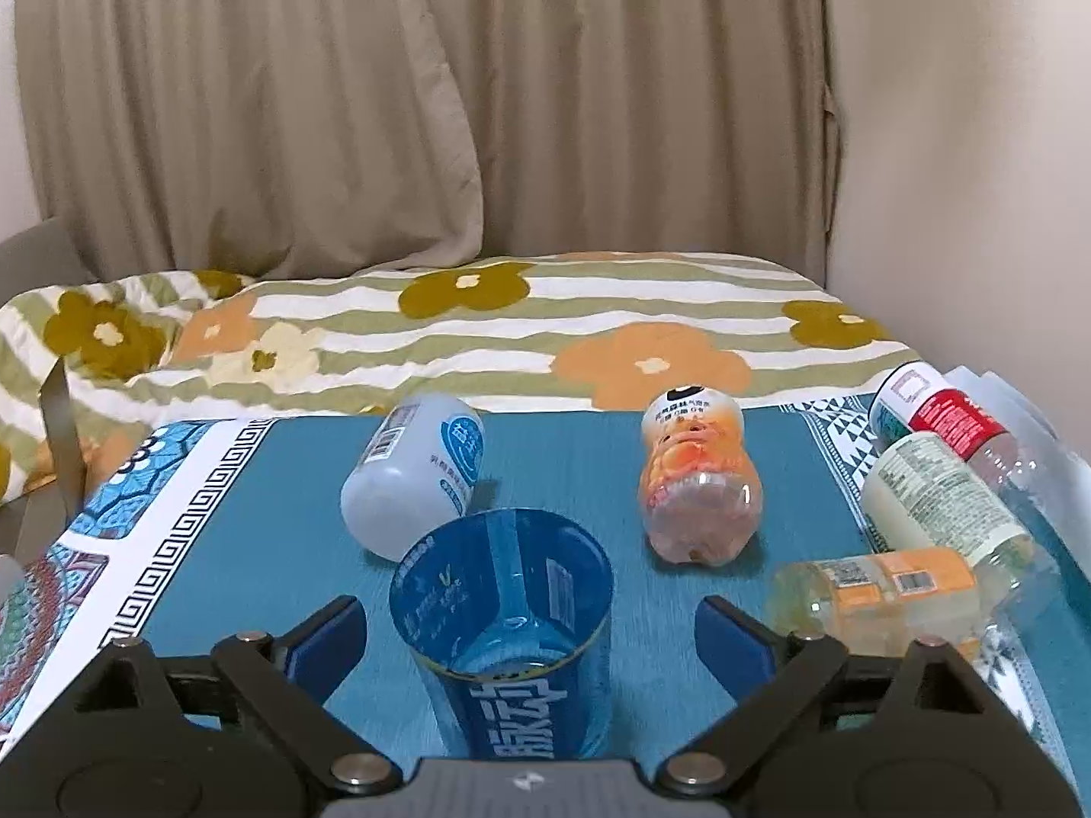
Is the white bottle at pixel (413, 479) more than 30mm wide, edge to edge?
(A) No (B) Yes
Answer: B
What does the white bottle at pixel (413, 479) measure lengthwise?
(A) 88mm (B) 59mm
Answer: A
the depth at the white bottle at pixel (413, 479)?
(A) 463mm (B) 247mm
Answer: B
What is the distance between the camera and the orange-printed bottle at pixel (701, 493)?
(A) 387mm (B) 233mm
Answer: B
